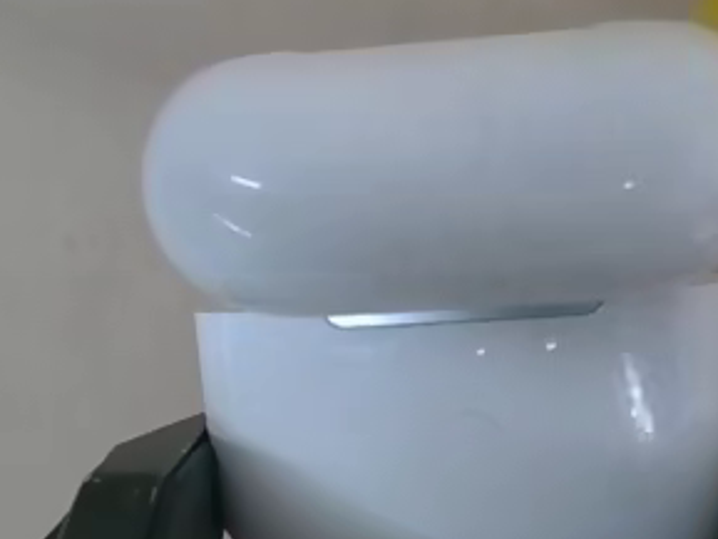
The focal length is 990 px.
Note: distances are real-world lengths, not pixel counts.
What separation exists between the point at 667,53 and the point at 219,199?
3.5 cm

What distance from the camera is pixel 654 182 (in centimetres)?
7.1

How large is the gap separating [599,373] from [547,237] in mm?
15

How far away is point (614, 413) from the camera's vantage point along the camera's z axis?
0.082 meters

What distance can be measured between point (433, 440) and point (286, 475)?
1.4 centimetres

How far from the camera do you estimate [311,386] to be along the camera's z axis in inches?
3.36

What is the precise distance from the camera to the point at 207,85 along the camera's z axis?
0.255 ft

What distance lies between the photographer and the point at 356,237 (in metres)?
0.074

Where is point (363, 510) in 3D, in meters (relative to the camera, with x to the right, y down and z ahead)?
(0.000, 0.021, 0.085)

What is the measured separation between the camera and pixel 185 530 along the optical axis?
0.258ft

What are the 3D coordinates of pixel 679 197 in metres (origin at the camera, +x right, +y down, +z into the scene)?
(0.023, -0.005, 0.071)

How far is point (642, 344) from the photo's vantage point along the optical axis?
0.265ft

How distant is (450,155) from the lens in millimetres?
72

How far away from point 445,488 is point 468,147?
0.030m

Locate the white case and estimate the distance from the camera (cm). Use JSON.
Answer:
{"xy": [465, 329], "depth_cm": 8.3}
